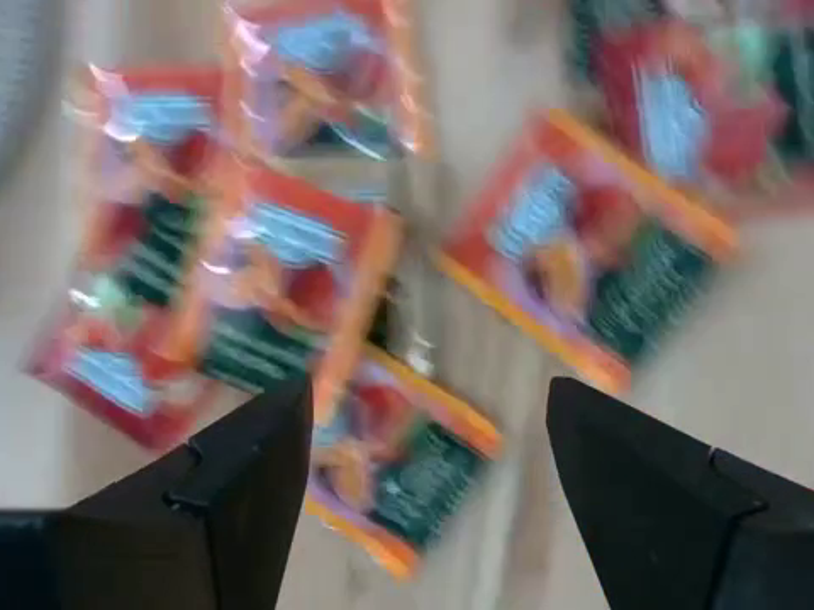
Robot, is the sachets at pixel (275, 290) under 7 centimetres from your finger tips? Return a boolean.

false

